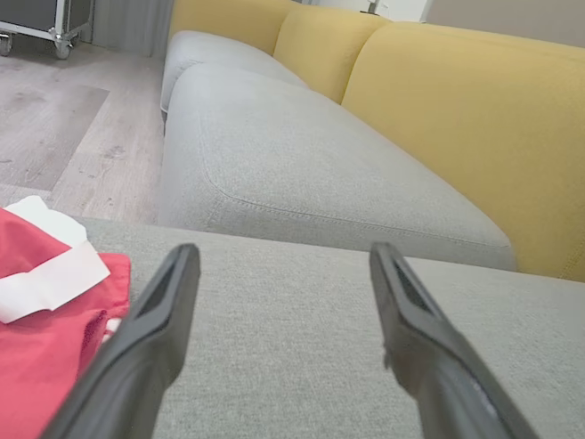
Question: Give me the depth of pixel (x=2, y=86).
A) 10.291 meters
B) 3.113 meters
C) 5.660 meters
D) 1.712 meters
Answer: D

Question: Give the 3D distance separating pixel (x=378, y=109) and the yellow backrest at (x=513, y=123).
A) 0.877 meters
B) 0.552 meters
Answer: B

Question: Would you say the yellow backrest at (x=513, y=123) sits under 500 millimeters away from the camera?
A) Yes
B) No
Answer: B

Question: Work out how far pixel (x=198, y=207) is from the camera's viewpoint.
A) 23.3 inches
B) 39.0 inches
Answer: A

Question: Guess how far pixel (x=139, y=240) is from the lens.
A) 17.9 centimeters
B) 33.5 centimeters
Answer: B

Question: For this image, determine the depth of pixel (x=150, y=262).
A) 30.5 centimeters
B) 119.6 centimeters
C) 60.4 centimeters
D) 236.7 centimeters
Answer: A

